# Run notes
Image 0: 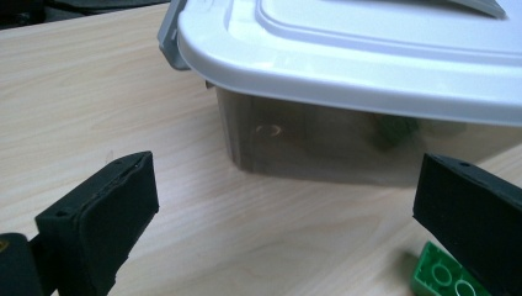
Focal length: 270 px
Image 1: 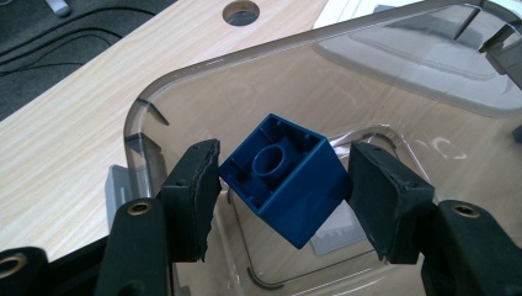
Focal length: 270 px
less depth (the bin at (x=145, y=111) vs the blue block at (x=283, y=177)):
blue block
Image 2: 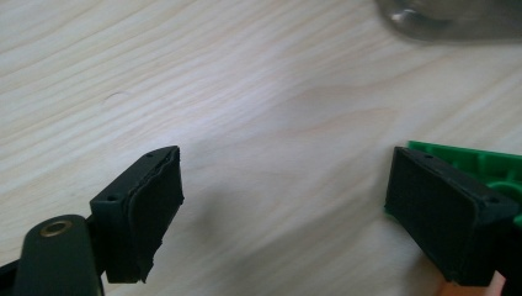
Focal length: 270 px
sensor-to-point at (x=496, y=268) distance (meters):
0.062
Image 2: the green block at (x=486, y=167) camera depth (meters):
0.080
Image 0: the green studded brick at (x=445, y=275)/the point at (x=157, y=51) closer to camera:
green studded brick at (x=445, y=275)
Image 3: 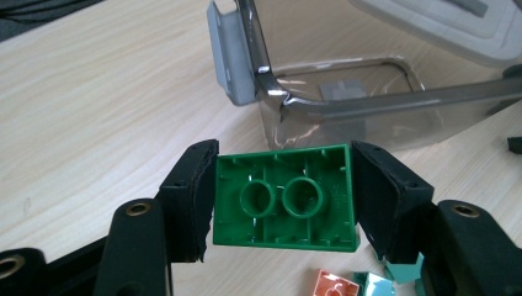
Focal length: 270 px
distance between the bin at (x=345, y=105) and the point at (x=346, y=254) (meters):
0.150
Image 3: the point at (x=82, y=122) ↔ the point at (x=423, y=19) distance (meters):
0.439
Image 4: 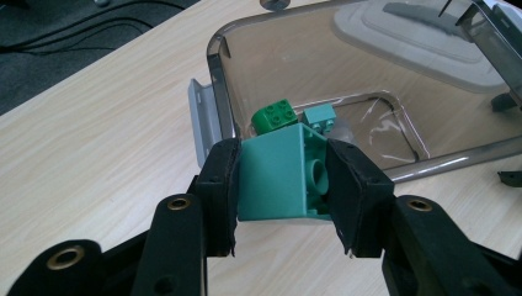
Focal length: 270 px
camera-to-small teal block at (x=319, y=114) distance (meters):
0.292
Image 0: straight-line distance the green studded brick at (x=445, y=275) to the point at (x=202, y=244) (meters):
0.172
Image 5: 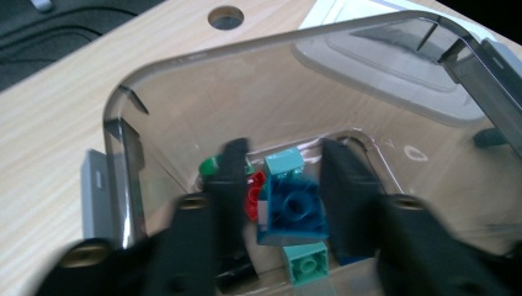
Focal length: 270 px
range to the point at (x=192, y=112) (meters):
0.198
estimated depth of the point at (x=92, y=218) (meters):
0.138
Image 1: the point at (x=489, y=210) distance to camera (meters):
0.240
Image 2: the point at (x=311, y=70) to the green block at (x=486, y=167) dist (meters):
0.079
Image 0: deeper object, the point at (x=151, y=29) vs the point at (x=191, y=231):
point at (x=151, y=29)
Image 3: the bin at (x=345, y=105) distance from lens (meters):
0.147
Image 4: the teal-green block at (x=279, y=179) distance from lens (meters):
0.090
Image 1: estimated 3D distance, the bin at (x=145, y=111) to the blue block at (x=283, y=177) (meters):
0.094
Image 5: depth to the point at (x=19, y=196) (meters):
0.252
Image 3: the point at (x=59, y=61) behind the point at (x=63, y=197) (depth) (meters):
0.069
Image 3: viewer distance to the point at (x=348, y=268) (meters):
0.231
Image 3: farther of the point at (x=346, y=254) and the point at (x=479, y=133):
point at (x=479, y=133)
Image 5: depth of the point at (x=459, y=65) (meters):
0.187
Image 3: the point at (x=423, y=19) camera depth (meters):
0.356
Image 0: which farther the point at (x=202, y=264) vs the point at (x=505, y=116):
point at (x=202, y=264)
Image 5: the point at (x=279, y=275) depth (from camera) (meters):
0.228
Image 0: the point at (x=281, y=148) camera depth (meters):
0.242
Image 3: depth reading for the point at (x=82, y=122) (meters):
0.281
